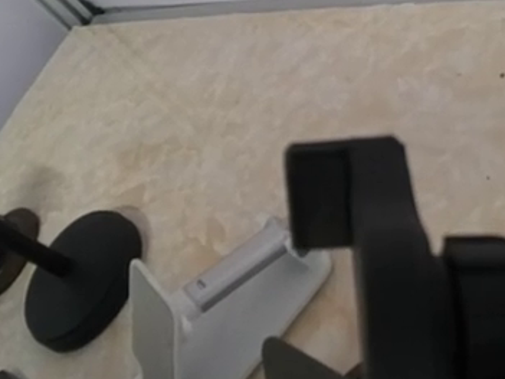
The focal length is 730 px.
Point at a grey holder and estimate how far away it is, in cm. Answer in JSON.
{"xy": [177, 356], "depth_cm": 35.6}
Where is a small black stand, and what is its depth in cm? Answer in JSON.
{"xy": [78, 287], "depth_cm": 49.7}
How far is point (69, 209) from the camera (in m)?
0.601
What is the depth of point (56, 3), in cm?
86.5
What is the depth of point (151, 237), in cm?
51.5
